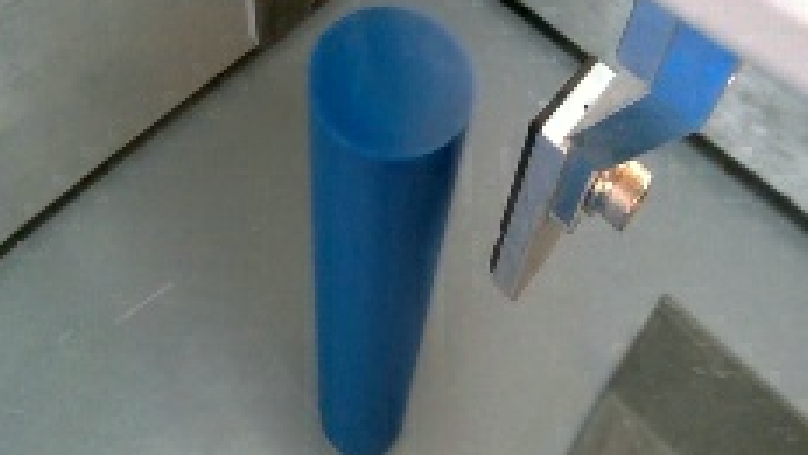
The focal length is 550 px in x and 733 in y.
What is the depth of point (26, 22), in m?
0.27
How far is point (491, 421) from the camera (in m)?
0.25
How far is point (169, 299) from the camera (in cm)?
27.2
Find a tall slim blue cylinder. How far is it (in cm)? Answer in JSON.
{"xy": [390, 85], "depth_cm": 12.8}
